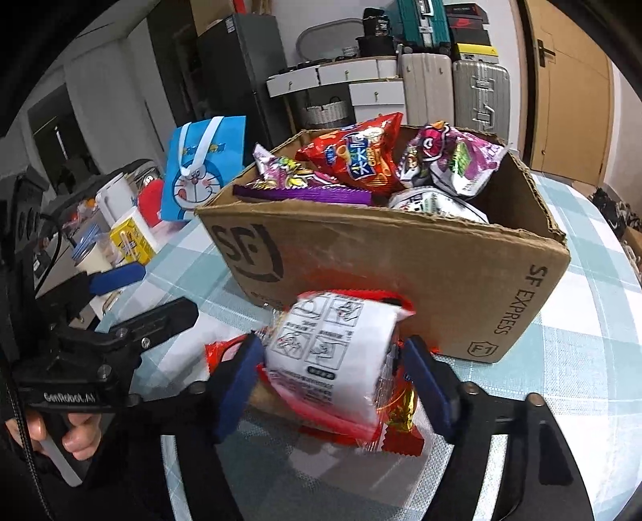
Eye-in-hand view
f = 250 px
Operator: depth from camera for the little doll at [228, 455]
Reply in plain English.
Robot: The camera can't see the little doll from here.
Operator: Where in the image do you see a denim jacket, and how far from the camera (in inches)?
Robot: I'd need a view that shows the denim jacket, and this one doesn't.
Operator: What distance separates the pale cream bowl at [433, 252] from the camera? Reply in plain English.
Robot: No pale cream bowl in view, so I can't say.
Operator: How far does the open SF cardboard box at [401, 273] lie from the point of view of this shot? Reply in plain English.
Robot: That's 4.5 inches.
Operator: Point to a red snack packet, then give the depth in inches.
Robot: [401, 437], 4.6 inches
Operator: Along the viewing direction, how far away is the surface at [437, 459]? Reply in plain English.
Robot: 4.5 inches or so.
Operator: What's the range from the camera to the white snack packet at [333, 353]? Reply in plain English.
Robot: I'd estimate 3.8 inches.
